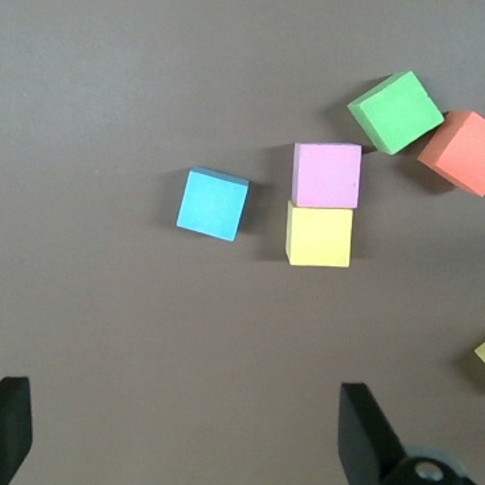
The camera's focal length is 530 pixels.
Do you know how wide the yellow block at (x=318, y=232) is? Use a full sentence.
The physical width of the yellow block at (x=318, y=232) comes out to 63mm.
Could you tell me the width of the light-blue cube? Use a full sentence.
Measured across, the light-blue cube comes to 59mm.
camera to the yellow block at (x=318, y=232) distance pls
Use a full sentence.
Measured from the camera, the yellow block at (x=318, y=232) is 528mm away.
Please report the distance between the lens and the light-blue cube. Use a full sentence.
The z-distance from the camera to the light-blue cube is 534mm.
